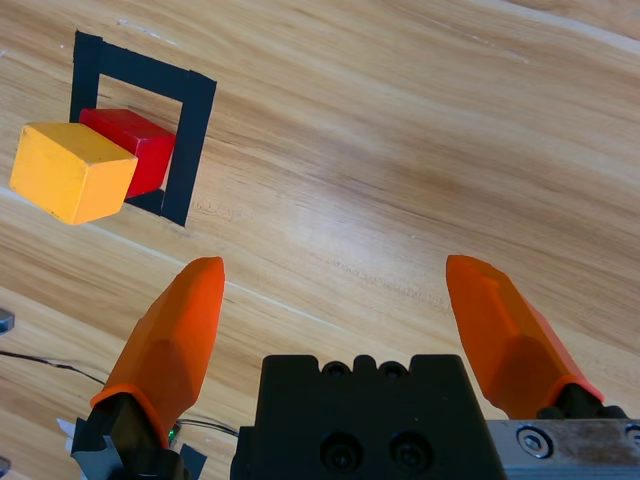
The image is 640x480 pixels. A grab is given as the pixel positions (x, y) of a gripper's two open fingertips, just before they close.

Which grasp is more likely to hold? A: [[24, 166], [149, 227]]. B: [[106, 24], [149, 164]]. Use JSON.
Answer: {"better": "A", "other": "slips"}

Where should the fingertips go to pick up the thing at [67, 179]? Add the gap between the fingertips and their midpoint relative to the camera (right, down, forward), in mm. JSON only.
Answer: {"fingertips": [[79, 103], [108, 227]], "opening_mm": 71, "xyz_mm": [-131, -46, 226]}

